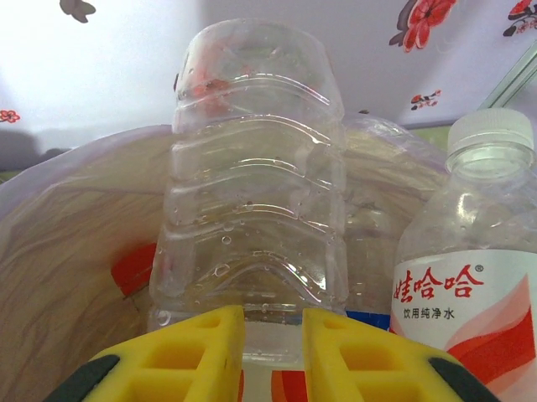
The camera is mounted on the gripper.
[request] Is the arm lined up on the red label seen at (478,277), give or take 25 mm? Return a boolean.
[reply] false
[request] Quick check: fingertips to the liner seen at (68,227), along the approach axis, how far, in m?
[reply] 0.050 m along the approach axis.
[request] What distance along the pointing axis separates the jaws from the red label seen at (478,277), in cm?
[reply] Approximately 0.6 cm.
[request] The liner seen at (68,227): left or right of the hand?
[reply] Left, that's it.
